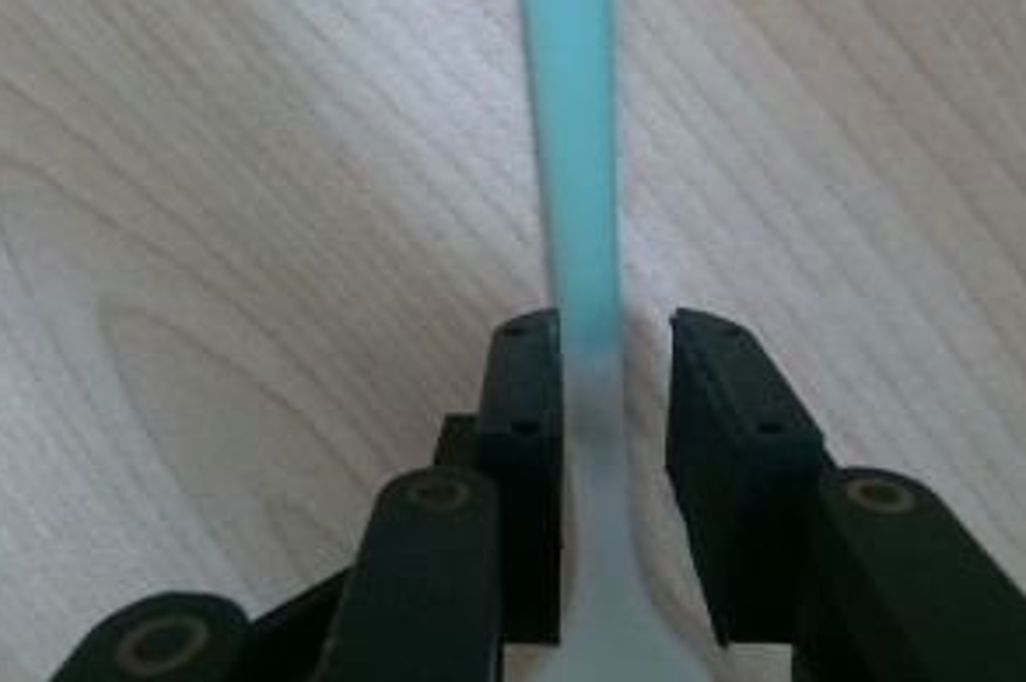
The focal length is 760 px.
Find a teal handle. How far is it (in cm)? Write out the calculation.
Position in the image: (583, 246)
Edges: (535, 133), (609, 129)
Size in pixels = sqrt((609 - 535)^2 + (133 - 129)^2) = 74 px
Real size ≈ 1.1 cm
Distance = focal length * real size / size in pixels = 760 * 1.1 / 74 = 11.3 cm
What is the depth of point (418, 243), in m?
0.121
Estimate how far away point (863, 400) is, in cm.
12.7
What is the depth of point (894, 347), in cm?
12.7
